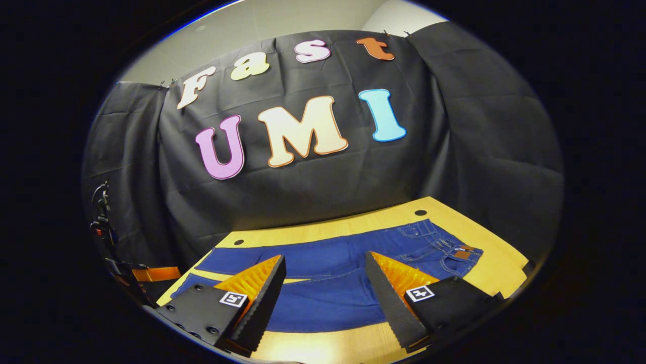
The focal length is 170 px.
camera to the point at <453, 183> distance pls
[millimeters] In camera coordinates, the point at <453, 183> has a depth of 702 millimeters.
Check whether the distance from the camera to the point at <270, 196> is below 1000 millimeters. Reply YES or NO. YES.
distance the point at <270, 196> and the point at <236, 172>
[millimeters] Going straight from the point at <270, 196> to the point at <236, 172> covers 216 millimeters.
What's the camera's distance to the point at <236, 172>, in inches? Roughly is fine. Looking through the camera, the point at <236, 172> is about 27 inches away.
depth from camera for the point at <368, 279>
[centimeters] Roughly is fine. In camera coordinates, the point at <368, 279> has a depth of 32 centimeters.
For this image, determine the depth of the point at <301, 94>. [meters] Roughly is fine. In camera coordinates, the point at <301, 94> has a depth of 0.64 meters.
